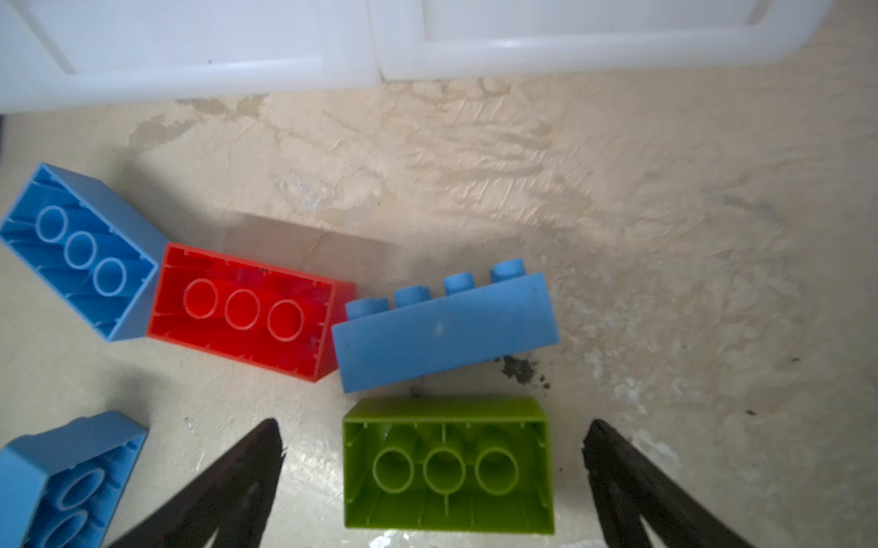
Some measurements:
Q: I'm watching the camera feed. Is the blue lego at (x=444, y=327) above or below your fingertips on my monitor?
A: Above.
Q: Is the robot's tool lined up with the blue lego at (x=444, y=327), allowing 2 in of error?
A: Yes.
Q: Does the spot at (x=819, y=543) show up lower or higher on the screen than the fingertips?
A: Lower.
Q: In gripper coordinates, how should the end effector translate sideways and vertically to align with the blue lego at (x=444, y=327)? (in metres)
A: 0.004 m right, 0.034 m up.
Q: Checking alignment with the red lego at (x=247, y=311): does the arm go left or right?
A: Left.
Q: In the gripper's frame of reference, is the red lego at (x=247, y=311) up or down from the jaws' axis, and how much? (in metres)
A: 0.028 m up.
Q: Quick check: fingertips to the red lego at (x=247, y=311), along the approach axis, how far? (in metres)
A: 0.028 m.
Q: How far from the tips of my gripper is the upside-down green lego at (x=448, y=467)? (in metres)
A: 0.013 m.
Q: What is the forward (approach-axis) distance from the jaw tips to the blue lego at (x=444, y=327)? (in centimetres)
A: 1.1 cm.
